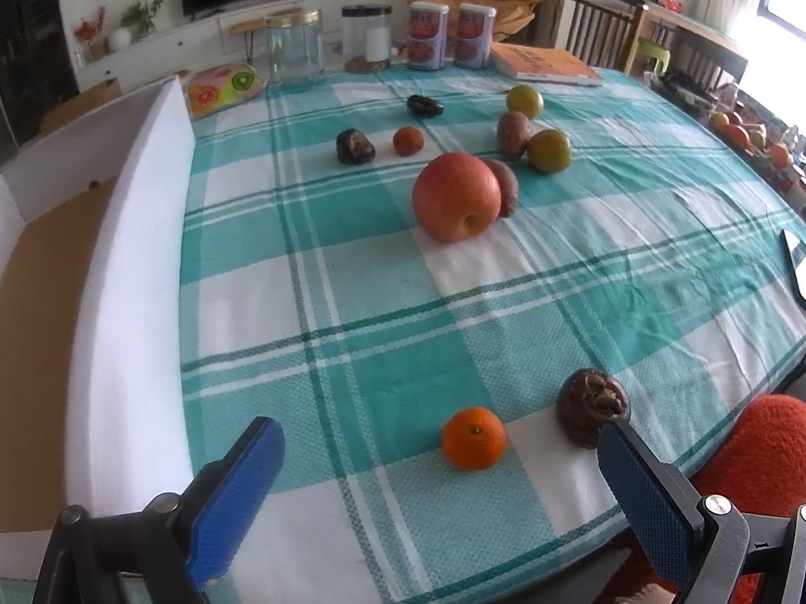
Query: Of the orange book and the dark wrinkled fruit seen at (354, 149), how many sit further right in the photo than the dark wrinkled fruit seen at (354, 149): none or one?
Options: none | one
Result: one
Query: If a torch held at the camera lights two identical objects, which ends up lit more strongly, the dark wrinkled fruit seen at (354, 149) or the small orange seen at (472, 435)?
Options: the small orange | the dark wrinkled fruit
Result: the small orange
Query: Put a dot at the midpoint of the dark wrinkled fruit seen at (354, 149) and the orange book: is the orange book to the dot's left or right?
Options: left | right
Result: right
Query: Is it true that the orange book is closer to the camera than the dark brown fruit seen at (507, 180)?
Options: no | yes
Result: no
